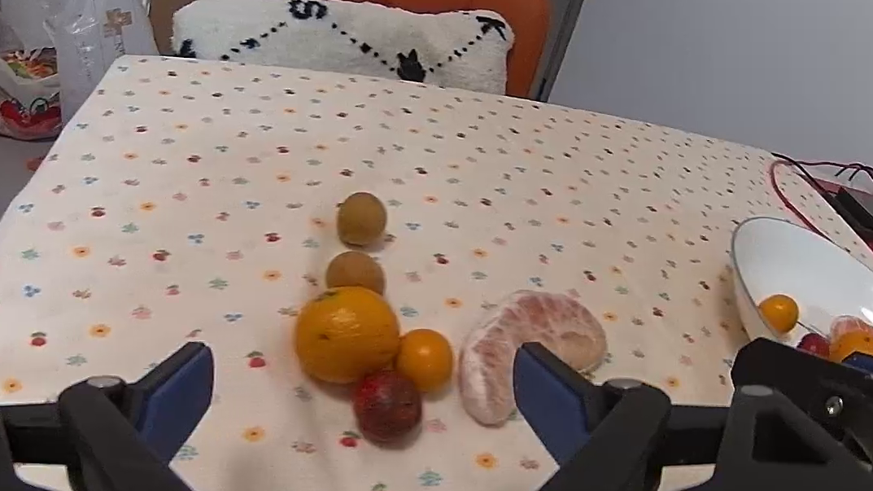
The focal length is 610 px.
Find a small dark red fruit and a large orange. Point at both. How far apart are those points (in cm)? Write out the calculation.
Small dark red fruit: pixel (385, 405), depth ≈ 20.5 cm
Large orange: pixel (344, 335), depth ≈ 21.6 cm
Gap across the image ≈ 2.7 cm
Depth gap = 21.6 − 20.5 = 1.1 cm
Straight-line distance = √(gap across the image² + depth gap²) = √(2.7² + 1.1²) = 2.9 cm
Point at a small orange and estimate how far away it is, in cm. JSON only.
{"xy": [425, 361], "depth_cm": 22.8}
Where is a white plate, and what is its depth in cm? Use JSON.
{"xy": [774, 254], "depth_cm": 35.4}
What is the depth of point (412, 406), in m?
0.209
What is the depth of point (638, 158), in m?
0.490
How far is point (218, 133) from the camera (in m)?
0.371
